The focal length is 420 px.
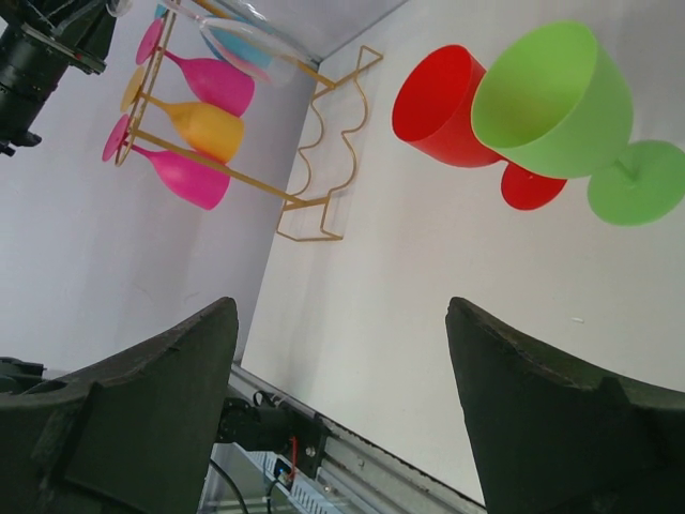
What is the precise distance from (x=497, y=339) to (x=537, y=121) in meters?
0.261

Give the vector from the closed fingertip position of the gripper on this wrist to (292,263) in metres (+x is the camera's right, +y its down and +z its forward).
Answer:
(-0.100, -0.003, 0.650)

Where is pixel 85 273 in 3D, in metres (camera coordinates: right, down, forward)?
(-0.479, 0.031, 0.761)

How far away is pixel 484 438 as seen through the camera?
0.110m

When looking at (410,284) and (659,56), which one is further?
(410,284)

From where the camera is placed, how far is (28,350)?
2.340ft

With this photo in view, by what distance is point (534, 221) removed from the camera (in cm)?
41.4

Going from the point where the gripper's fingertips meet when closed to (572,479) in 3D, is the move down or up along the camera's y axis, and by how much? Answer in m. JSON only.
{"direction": "down", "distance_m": 0.020}

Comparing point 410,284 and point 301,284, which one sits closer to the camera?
point 410,284

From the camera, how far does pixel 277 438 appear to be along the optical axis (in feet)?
1.970

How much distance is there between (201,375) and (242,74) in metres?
0.689

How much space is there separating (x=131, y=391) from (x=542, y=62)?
0.309m

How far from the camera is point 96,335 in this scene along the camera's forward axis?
77.2 centimetres

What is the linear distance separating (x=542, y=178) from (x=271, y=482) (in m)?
0.586

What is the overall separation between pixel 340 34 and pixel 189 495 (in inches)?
36.71

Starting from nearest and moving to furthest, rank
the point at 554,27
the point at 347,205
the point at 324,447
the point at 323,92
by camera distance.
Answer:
1. the point at 554,27
2. the point at 324,447
3. the point at 347,205
4. the point at 323,92

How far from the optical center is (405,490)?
1.469ft

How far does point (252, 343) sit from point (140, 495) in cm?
79.5

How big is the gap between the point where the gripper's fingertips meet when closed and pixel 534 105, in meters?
0.243

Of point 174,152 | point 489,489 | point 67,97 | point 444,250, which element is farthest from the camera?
point 67,97

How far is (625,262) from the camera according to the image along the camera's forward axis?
0.337 metres

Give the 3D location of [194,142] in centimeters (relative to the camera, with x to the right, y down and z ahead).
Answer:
(-23.7, -17.8, 65.0)

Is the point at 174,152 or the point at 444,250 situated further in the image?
the point at 174,152

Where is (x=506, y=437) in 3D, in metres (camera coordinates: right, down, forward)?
(0.037, 0.041, 0.095)

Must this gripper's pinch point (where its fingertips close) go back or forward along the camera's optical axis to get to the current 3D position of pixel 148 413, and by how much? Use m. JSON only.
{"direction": "back", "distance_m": 0.069}

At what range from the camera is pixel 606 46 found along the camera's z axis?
0.402m

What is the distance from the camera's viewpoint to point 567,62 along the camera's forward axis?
27.5 centimetres
